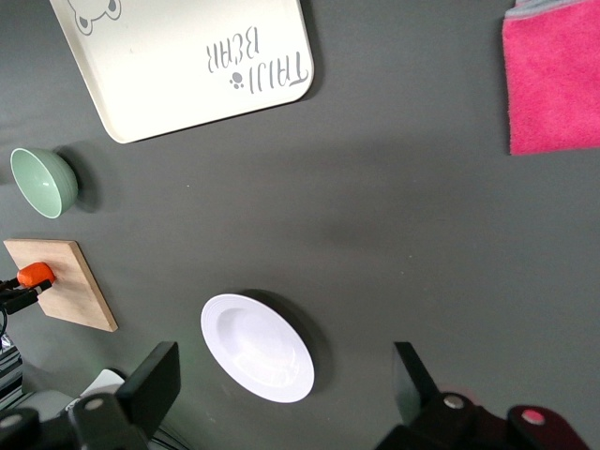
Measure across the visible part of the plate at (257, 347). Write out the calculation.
Actual span ≈ 21.7 cm
Opposite edges: (209, 300), (305, 396)
Span in the image = √((305 − 209)² + (396 − 300)²) = 136 px
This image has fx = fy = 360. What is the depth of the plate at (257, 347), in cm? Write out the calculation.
Depth = focal length × actual span ÷ span in the image = 360 × 21.7 ÷ 136 = 57.4 cm
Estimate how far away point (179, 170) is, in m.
0.544
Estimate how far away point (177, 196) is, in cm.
57.0
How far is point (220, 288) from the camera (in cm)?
62.0
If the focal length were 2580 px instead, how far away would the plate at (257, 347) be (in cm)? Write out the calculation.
Depth = focal length × actual span ÷ span in the image = 2580 × 21.7 ÷ 136 = 411.7 cm
